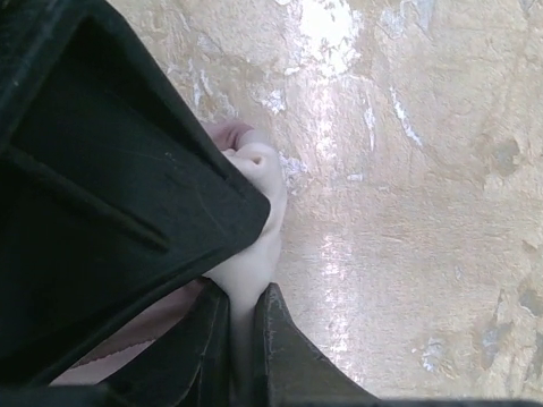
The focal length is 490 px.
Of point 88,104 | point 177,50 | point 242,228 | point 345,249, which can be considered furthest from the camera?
point 345,249

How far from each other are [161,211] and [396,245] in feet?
0.318

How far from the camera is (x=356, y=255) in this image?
0.546 feet

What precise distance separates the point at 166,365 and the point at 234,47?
0.099 metres

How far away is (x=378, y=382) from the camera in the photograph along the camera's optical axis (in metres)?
0.175

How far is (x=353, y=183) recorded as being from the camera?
163 millimetres

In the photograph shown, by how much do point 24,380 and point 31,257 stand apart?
20 millimetres

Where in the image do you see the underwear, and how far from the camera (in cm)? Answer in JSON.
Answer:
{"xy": [260, 180], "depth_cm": 13.0}

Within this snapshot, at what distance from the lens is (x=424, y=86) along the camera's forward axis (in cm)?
16.4

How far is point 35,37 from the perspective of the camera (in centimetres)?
6.0

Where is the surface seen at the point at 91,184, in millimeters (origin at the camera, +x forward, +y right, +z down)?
(84, -31, -3)

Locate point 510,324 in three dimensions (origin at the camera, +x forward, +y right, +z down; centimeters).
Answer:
(18.4, 9.1, 4.6)

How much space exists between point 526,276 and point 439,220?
0.146ft

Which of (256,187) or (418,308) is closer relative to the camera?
(256,187)

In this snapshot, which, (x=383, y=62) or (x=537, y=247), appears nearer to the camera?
(x=383, y=62)

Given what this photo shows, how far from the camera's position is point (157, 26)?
0.143 m

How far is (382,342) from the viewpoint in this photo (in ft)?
0.568

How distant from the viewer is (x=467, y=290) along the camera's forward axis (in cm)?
17.8
